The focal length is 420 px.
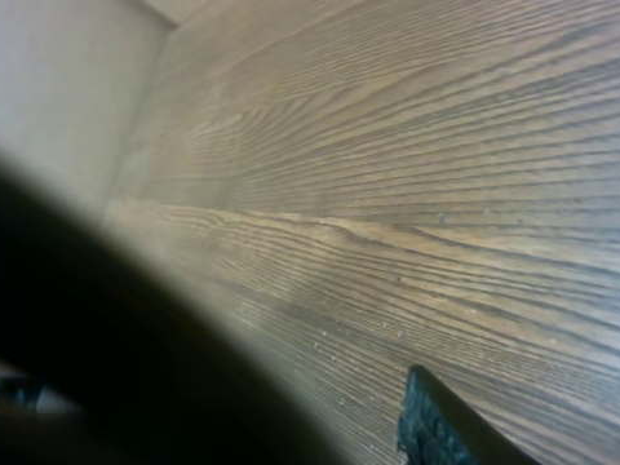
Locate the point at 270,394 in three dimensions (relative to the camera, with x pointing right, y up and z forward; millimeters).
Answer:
(-30, -125, 324)

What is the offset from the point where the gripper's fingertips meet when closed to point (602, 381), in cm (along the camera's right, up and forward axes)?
(12.3, -2.9, 8.0)

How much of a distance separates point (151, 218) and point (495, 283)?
1.736 ft

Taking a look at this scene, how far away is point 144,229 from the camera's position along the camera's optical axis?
638 mm

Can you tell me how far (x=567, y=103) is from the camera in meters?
0.22

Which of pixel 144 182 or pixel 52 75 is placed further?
pixel 52 75

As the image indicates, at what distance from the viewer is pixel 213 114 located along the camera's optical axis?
57.1 cm

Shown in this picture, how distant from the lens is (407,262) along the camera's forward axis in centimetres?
26.5

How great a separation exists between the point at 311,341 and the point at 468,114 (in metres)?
0.19

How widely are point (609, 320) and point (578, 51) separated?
143 mm

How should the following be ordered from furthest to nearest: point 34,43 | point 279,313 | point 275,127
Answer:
point 34,43
point 275,127
point 279,313

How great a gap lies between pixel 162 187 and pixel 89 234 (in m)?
0.30

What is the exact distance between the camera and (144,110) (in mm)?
853

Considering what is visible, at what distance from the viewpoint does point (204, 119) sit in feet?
1.93

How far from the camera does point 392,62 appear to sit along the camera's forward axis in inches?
13.06

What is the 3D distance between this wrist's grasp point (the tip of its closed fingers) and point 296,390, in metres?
0.23

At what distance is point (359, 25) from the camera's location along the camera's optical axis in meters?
0.38

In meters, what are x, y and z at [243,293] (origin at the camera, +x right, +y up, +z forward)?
(-0.062, -0.057, 0.391)

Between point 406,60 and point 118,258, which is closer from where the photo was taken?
point 406,60

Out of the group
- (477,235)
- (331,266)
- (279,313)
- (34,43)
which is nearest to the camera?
(477,235)

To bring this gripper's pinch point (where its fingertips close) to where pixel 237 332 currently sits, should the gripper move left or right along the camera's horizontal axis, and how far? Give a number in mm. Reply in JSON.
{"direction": "left", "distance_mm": 66}

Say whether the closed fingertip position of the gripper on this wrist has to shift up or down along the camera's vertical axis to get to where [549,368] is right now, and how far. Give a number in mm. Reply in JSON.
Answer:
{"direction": "down", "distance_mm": 28}

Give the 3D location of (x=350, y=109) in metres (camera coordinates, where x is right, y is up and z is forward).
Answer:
(0.034, 0.104, 0.353)

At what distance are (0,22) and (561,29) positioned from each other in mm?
869

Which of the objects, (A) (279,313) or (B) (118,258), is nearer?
(A) (279,313)

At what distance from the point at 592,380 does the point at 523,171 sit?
0.11m

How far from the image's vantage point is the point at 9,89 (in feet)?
2.41
